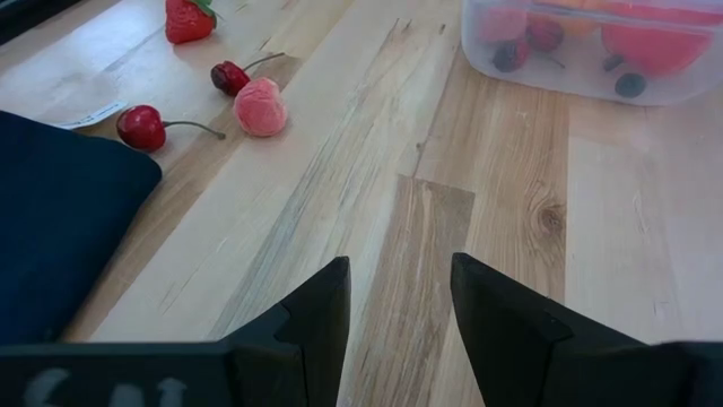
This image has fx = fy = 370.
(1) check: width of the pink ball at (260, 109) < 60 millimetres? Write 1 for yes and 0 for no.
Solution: 1
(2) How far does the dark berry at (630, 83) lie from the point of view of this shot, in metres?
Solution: 0.216 metres.
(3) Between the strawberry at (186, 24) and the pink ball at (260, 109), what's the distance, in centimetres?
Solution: 12.3 centimetres.
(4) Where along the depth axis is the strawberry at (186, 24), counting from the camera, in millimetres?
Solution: 260 millimetres.
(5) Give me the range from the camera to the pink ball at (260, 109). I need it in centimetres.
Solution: 19.7 centimetres.
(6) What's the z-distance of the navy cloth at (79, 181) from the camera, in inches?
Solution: 6.6 inches.
